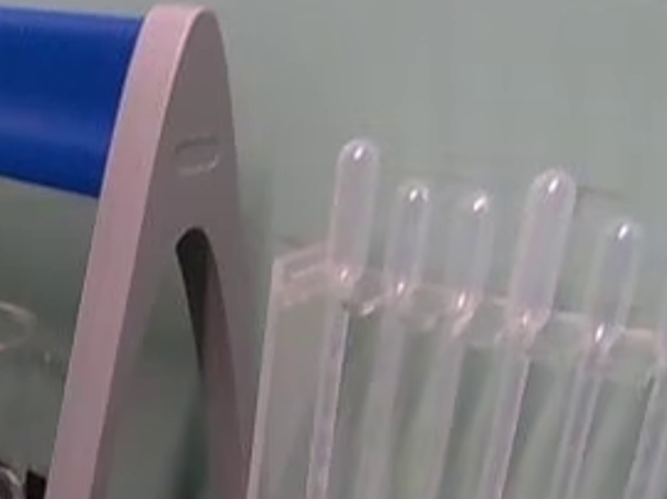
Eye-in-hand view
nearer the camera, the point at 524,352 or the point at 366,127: point at 524,352
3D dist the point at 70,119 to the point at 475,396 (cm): 19.4
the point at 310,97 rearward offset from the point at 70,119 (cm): 6.3
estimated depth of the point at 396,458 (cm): 42.6
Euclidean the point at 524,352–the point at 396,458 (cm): 11.5
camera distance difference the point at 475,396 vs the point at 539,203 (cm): 8.3
